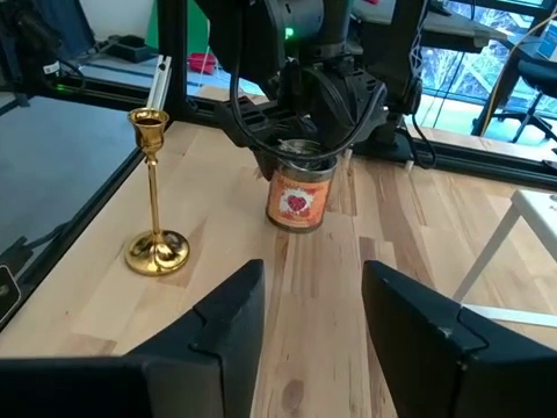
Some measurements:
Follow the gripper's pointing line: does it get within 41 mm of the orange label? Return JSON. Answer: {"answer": false}
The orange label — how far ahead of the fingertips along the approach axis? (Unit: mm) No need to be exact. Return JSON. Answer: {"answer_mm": 320}
